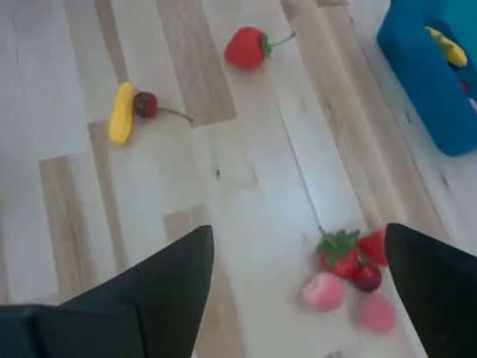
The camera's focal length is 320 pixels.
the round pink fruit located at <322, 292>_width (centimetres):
3.3
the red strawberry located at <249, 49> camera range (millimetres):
308
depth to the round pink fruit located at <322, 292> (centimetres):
25.4
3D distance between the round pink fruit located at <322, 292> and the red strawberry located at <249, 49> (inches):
9.0
